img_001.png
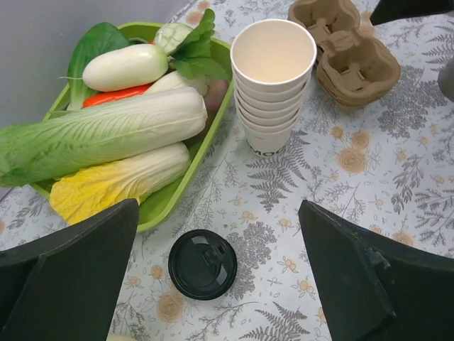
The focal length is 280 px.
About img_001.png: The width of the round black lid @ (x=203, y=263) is 10 cm.
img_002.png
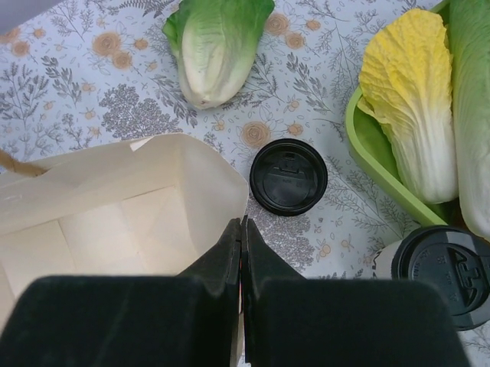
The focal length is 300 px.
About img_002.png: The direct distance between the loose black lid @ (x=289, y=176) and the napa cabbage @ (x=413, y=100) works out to 16 cm.
